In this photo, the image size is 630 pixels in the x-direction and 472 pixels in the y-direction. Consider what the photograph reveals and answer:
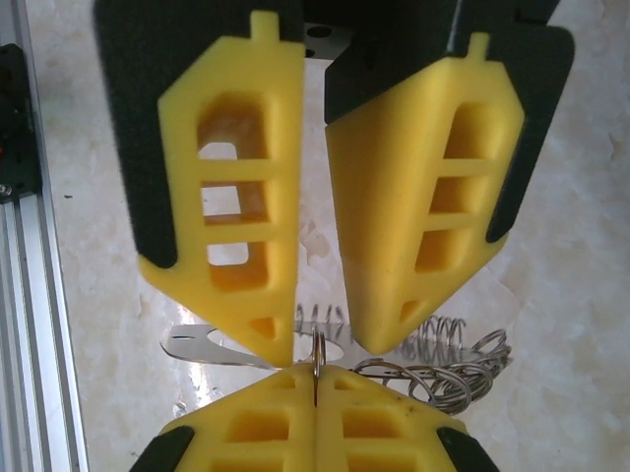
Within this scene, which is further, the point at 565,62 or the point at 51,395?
the point at 51,395

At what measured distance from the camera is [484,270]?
14.63 inches

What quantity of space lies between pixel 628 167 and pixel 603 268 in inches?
4.10

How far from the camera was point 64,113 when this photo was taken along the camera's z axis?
1.507 feet

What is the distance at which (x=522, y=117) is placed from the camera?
2.72 inches

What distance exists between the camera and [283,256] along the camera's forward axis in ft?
0.23

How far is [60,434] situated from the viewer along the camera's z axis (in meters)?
0.39

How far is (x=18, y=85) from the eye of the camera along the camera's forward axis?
1.522ft

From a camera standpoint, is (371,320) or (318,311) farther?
(318,311)

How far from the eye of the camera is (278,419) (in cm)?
7.1

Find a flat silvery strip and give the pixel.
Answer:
(202, 344)

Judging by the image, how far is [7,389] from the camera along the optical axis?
407 millimetres

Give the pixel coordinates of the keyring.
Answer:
(433,369)

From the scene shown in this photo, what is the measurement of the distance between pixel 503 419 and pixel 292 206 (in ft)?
1.22

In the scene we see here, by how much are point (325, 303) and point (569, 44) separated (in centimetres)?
33.4

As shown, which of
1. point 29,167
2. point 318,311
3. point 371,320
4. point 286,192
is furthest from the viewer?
point 29,167

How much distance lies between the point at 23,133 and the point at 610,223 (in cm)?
64.2

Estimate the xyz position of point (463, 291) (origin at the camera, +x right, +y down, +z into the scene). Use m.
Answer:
(0.142, 0.049, 0.371)

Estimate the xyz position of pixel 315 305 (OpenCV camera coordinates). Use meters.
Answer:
(0.000, 0.065, 0.385)
